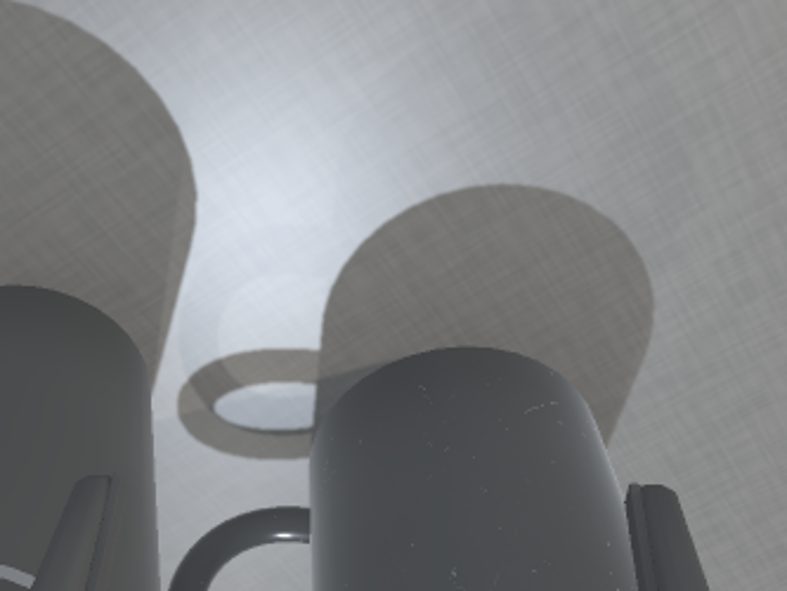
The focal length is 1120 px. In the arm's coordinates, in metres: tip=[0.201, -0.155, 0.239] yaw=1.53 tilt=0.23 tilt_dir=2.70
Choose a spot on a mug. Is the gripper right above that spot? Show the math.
Mug: at (431, 542)
Going straight down, the gripper lands at: (335, 76)
Error right in the picture ≈ 0.017 m
Error up in the picture ≈ -0.080 m
Picture right, in the arm's axes = (cos(yaw), sin(yaw)) = (cos(1.53), sin(1.53)) = (0.041, 0.999)
Picture up, in the arm's axes = (-sin(yaw), cos(yaw)) = (-0.999, 0.041)
Move = error right · picture right + error up · picture up = 0.017 · (0.041, 0.999) + (-0.080) · (-0.999, 0.041) = (0.081, 0.014) m
Goal = tip + move = (0.201, -0.155) + (0.081, 0.014) = (0.282, -0.141) m
Length of the move = √(0.081² + 0.014²) = 0.082 m
Lined up (within 0.02 m)? 0.082 ≥ 0.02, so no
